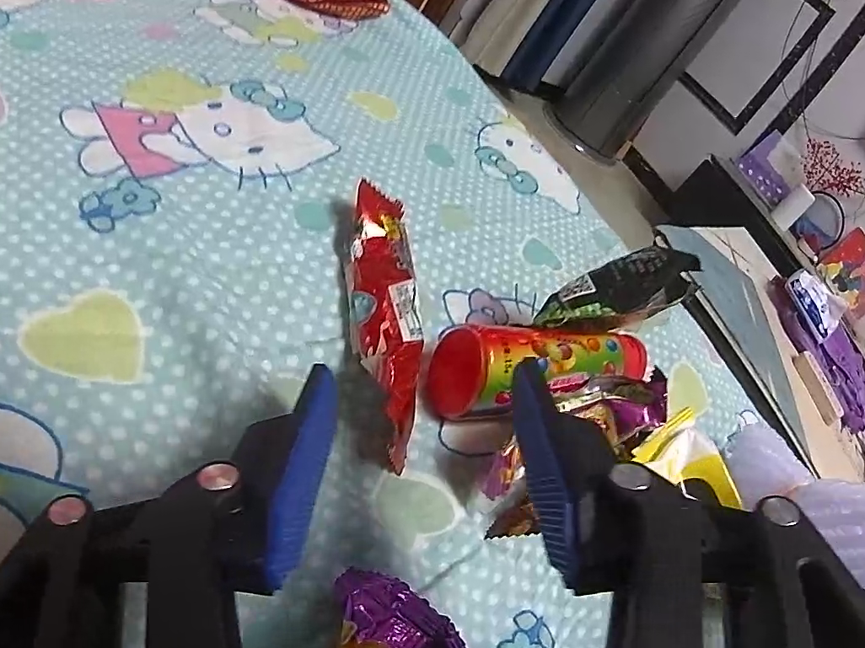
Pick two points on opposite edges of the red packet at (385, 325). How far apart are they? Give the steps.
Actual size ≈ 2.3 cm
Endpoints: (351, 329), (419, 323)
Apparent size = √((419 - 351)² + (329 - 323)²) = 68 px
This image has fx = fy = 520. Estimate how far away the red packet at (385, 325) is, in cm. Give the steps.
Distance from the camera = focal length × actual size / apparent size = 520 × 2.3 / 68 = 17.6 cm
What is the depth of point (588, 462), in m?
0.08
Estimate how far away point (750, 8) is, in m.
1.83
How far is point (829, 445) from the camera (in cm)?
68.0
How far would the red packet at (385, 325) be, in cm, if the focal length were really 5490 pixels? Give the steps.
Distance from the camera = focal length × actual size / apparent size = 5490 × 2.3 / 68 = 185.7 cm
